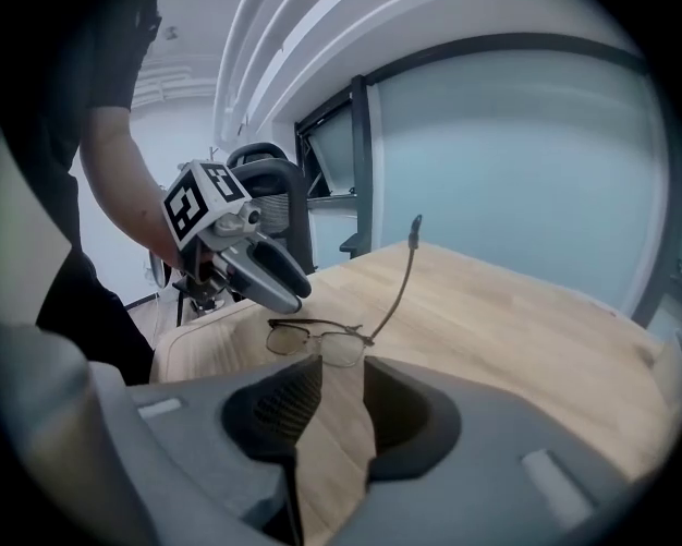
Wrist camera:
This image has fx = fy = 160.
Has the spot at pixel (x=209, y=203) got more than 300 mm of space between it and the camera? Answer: Nope
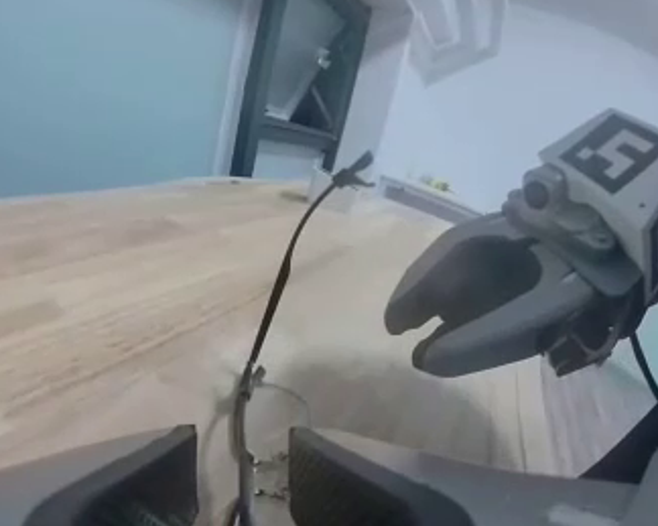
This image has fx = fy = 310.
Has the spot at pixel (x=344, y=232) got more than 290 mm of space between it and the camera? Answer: Yep
